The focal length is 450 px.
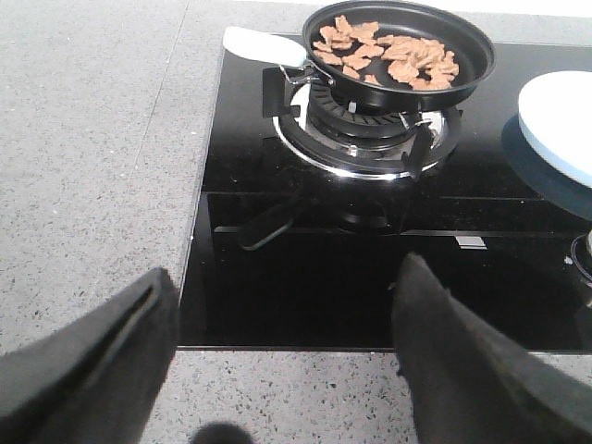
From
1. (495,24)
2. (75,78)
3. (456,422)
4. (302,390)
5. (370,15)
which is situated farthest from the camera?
(495,24)

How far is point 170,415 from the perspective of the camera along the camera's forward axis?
0.26 metres

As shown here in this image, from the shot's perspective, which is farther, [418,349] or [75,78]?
[75,78]

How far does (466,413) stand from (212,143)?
36.6cm

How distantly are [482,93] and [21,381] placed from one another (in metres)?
0.52

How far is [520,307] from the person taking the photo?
1.036 ft

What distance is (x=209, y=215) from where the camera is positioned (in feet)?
1.18

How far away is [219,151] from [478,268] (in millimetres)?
238

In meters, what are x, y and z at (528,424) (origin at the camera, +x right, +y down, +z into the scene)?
(0.034, 0.032, 0.066)

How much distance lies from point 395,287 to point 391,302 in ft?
0.04

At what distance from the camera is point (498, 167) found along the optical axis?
41.6 centimetres

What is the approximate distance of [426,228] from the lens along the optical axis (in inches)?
14.21

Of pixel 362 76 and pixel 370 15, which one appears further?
pixel 370 15

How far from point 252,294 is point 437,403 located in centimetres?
22.9

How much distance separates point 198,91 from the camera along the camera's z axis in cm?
47.9

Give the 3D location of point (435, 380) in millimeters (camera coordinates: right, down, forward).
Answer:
(28, 37, 93)

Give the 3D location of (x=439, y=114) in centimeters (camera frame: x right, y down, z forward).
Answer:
(14.2, -8.7, 45.2)

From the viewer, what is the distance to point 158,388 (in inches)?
4.00

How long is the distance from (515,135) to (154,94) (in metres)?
0.37

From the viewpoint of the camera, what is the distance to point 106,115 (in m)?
0.44

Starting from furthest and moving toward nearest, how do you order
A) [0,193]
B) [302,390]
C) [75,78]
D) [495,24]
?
[495,24] > [75,78] > [0,193] > [302,390]

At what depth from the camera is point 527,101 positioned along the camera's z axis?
1.515 ft

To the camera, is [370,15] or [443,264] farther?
[370,15]
